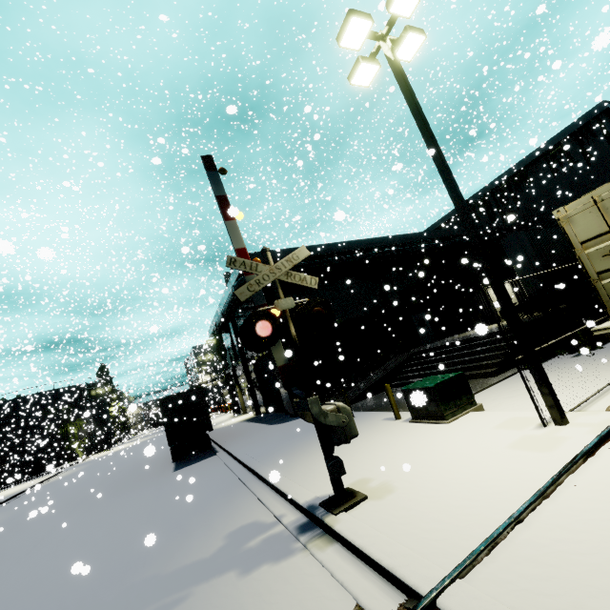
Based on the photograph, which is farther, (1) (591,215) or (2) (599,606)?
(1) (591,215)

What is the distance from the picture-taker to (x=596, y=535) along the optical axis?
10.2 feet

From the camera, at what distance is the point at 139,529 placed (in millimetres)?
8492

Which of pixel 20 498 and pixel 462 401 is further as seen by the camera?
pixel 20 498

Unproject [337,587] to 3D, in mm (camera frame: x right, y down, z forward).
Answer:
(422, 3630, 3918)

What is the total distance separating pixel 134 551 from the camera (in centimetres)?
712

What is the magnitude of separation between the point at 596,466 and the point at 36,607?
33.3 ft

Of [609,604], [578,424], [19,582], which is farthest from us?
[19,582]

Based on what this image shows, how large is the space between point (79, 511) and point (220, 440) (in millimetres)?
7053

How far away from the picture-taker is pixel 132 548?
24.1 ft

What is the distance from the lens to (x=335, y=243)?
2267 centimetres

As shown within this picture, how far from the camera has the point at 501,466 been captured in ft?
16.6

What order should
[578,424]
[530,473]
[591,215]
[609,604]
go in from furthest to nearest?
[591,215], [578,424], [530,473], [609,604]

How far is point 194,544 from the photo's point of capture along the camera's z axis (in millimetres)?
6461

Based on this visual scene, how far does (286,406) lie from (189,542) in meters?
14.2

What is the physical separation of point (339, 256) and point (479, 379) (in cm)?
1249

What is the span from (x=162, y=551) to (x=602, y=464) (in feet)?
27.1

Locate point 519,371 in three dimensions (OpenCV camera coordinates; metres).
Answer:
(4.37, 1.35, 6.20)

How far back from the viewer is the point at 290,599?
3973mm

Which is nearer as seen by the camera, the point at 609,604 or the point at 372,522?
the point at 609,604

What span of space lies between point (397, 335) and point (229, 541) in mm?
19552

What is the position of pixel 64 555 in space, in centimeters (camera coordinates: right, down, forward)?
(-663, 689, 840)

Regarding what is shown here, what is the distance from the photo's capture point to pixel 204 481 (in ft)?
37.2
